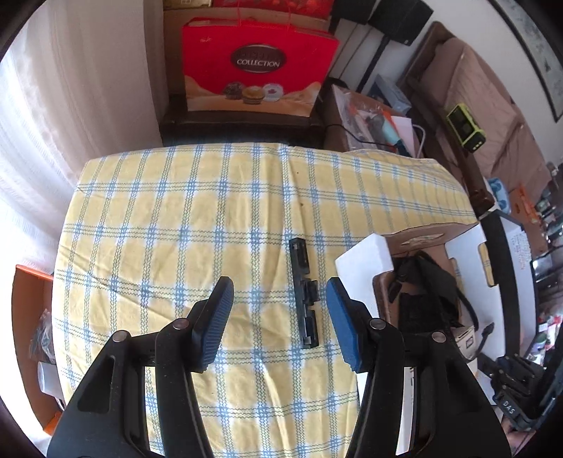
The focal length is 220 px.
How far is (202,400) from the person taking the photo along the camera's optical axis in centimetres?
11.5

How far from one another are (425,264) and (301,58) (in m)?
0.455

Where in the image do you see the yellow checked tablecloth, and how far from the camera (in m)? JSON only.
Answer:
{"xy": [197, 225], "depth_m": 0.170}

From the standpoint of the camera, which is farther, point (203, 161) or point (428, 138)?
point (428, 138)

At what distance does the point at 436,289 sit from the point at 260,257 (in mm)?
169

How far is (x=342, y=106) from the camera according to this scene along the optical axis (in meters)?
0.511

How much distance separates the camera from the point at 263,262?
0.169m

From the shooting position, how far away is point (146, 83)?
0.910 feet

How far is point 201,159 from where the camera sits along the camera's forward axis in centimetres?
19.7

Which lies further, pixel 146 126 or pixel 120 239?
pixel 146 126

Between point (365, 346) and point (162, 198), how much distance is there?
0.186m

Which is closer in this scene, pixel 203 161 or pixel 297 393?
pixel 297 393

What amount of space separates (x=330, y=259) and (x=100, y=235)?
0.210m

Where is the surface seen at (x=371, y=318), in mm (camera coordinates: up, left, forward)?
(-38, -38, 80)

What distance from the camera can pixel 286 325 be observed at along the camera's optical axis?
0.504ft

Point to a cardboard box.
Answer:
(415, 243)

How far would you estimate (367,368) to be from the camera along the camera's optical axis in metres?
0.063

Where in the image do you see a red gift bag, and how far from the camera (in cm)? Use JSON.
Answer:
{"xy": [257, 67], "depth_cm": 37.8}

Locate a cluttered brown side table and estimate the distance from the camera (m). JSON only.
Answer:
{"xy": [369, 119], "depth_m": 0.560}

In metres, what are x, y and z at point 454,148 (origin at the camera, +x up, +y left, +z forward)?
(0.231, -0.514, 0.455)

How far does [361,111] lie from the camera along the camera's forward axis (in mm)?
554
